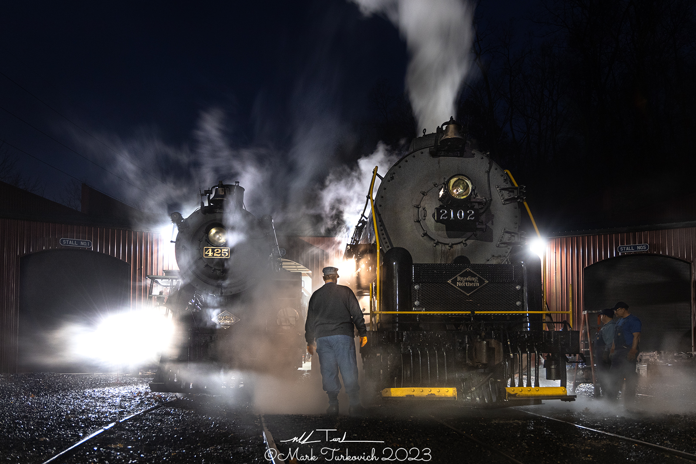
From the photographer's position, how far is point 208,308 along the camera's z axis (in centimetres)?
848

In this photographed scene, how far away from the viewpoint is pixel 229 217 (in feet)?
29.5

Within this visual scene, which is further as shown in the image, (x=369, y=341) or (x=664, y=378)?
(x=664, y=378)

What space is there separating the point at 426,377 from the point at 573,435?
60.7 inches

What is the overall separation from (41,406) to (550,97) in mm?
32036

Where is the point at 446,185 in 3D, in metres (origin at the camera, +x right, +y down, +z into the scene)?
(1.26, -0.59, 6.51)

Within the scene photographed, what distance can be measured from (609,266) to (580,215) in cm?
1028

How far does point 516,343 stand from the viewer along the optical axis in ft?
19.1

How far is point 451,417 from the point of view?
5.44 m

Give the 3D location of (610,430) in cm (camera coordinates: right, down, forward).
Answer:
(256, 194, 499)

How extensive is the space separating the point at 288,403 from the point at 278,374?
2008 millimetres

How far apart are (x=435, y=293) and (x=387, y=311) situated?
66cm

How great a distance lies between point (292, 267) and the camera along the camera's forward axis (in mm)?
15203

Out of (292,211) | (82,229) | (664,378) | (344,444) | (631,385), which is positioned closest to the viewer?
(344,444)

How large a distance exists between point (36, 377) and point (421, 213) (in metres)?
9.63

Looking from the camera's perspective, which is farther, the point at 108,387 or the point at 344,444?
the point at 108,387

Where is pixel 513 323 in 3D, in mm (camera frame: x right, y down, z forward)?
(1934, 1070, 5988)

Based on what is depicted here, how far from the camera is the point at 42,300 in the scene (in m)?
13.5

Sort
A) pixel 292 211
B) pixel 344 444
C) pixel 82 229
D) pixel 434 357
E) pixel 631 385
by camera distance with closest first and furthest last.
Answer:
pixel 344 444, pixel 434 357, pixel 631 385, pixel 82 229, pixel 292 211

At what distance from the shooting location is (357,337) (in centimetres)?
771

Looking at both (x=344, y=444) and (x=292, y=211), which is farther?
(x=292, y=211)

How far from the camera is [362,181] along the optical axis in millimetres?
12539

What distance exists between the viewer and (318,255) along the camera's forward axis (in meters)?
16.0
